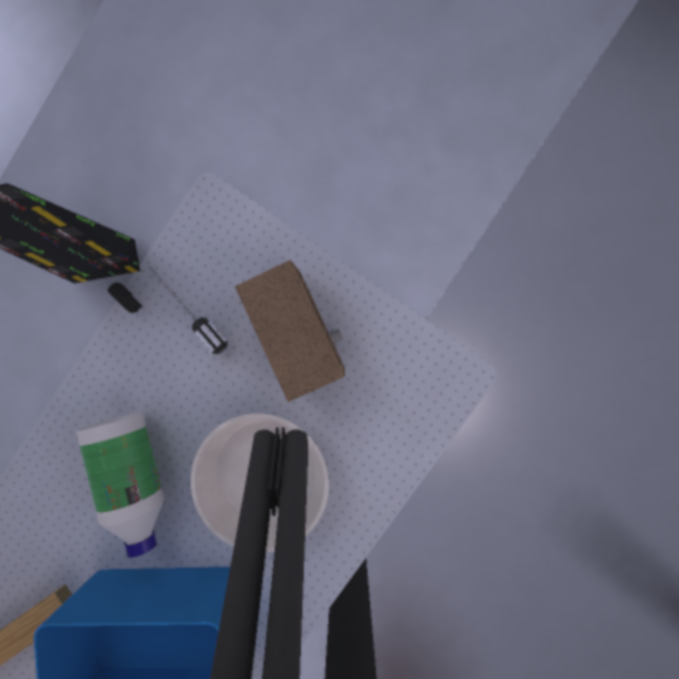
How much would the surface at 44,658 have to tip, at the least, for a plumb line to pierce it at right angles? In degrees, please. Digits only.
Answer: 88
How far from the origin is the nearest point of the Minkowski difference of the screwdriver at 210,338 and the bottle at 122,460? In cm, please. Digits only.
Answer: 9.8
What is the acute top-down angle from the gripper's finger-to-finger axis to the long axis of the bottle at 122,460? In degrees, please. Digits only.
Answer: 77
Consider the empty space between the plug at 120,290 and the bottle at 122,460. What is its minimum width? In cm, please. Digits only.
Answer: 11.0
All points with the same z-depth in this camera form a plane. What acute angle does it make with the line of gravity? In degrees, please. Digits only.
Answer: 89
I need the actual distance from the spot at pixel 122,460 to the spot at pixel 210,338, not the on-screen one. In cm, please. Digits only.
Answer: 14.8
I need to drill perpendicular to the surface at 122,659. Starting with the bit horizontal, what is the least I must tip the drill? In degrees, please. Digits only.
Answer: 89
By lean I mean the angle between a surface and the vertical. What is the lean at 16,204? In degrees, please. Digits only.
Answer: 12
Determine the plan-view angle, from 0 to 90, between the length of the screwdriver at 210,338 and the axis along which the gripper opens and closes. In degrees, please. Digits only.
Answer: 49
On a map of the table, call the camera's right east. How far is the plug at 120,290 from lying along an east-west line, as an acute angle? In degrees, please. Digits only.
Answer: 43
